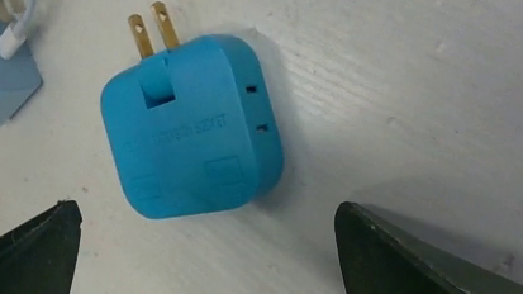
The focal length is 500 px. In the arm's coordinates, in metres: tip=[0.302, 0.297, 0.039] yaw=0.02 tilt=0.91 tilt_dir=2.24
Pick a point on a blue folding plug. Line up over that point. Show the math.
Blue folding plug: pixel (189, 118)
Going straight down, the gripper lands at: (227, 206)
Offset right in the picture ≈ -0.014 m
Offset up in the picture ≈ 0.027 m
Picture right, in the arm's axes = (cos(yaw), sin(yaw)) = (cos(0.02), sin(0.02)) = (1.000, 0.020)
Picture up, in the arm's axes = (-sin(yaw), cos(yaw)) = (-0.020, 1.000)
Move = offset right × picture right + offset up × picture up = -0.014 × (1.000, 0.020) + 0.027 × (-0.020, 1.000) = (-0.015, 0.027) m
New position = tip + move = (0.302, 0.297) + (-0.015, 0.027) = (0.287, 0.324) m
Distance to move = √((-0.015)² + 0.027²) = 0.031 m
Lined up to begin with (within 0.02 m)? 0.031 ≥ 0.02, so no
